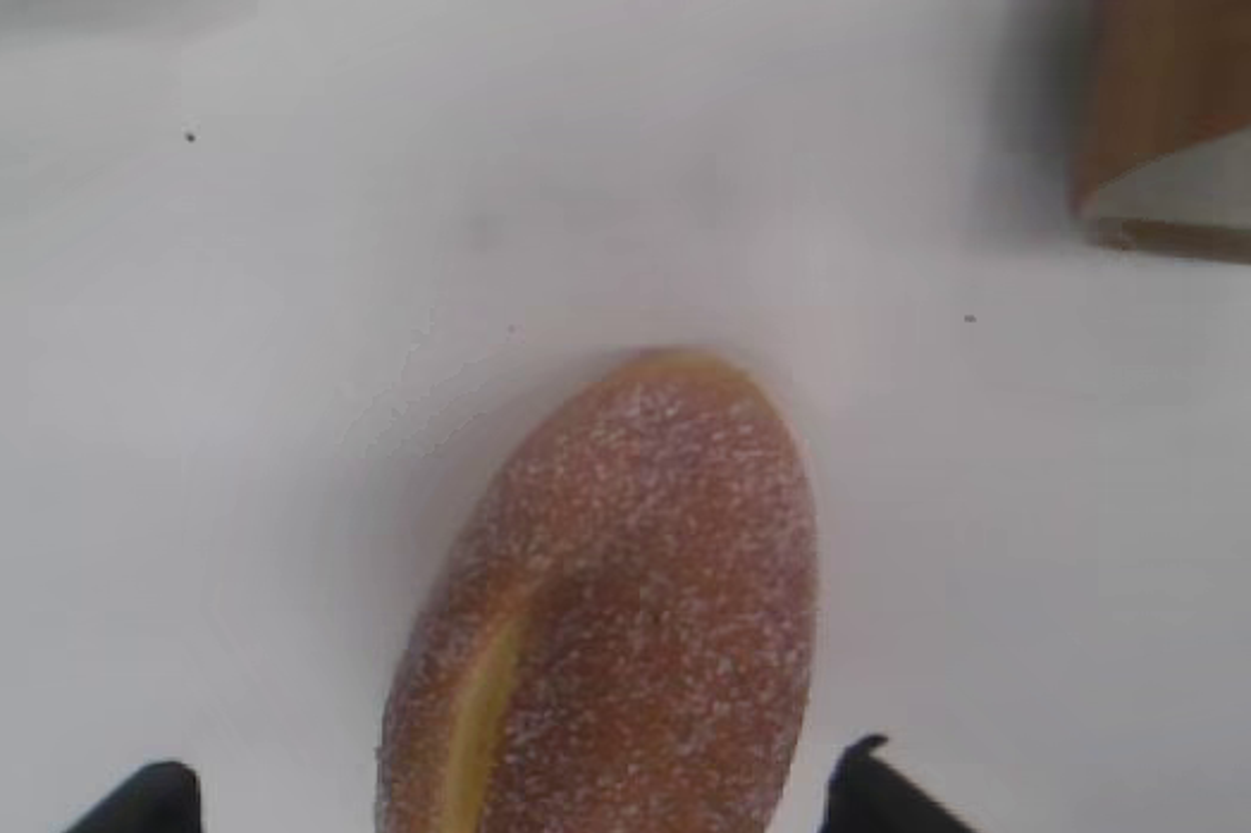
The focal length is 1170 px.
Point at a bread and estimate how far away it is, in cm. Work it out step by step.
Pixel: (595, 710)
Endpoints: (425, 605), (793, 748)
Size in the image = sqrt((793 - 425)^2 + (748 - 605)^2) = 395 px
Physical size: about 5.6 cm
Distance from the camera = focal length * physical size / size in the image = 1170 * 5.6 / 395 = 16.6 cm
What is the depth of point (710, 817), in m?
0.163
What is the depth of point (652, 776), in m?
0.160
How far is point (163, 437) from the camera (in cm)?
22.0
